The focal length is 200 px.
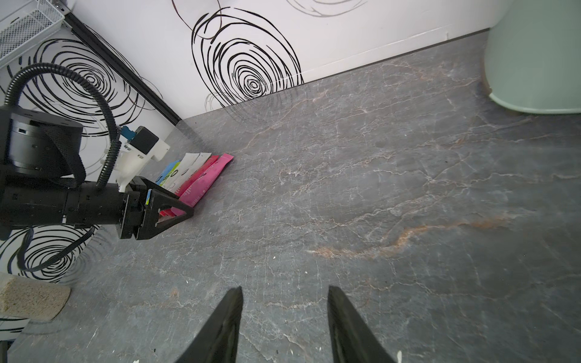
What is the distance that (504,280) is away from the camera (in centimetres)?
14.7

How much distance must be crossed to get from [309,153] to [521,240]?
0.234 meters

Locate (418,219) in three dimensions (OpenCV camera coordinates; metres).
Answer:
(0.128, 0.035, 0.196)

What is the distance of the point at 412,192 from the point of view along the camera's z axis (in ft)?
0.696

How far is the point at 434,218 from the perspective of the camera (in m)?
0.190

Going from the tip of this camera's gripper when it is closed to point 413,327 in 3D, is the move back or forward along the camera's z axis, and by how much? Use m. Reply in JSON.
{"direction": "forward", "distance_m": 0.062}

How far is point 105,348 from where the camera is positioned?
31.2 centimetres

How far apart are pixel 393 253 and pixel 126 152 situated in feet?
1.206

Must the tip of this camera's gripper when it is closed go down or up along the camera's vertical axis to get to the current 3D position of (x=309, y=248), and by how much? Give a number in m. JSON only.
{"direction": "down", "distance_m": 0.023}

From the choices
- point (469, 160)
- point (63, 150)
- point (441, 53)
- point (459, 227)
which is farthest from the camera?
point (441, 53)

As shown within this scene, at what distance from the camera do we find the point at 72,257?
0.601 m

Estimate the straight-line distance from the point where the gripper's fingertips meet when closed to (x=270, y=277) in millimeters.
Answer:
157

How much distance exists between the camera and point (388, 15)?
334mm

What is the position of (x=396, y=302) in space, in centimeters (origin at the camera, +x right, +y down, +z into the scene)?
(9.3, 9.6, 17.0)

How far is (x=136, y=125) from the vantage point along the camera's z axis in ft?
2.358

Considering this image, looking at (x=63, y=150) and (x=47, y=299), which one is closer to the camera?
(x=63, y=150)

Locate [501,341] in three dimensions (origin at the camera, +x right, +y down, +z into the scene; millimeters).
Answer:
(142, 98, 133)

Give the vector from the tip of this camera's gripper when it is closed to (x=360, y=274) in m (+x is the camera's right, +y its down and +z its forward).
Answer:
(0.072, 0.033, 0.100)

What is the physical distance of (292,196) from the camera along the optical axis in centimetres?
29.1

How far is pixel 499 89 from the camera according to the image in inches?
7.63

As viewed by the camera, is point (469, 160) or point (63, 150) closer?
point (469, 160)

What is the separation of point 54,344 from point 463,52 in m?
0.825

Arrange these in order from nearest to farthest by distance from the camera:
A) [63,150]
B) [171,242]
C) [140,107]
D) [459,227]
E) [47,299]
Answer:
1. [459,227]
2. [63,150]
3. [171,242]
4. [47,299]
5. [140,107]

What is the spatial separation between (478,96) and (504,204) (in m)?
0.132

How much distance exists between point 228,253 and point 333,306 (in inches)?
9.55

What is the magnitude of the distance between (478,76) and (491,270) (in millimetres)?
219
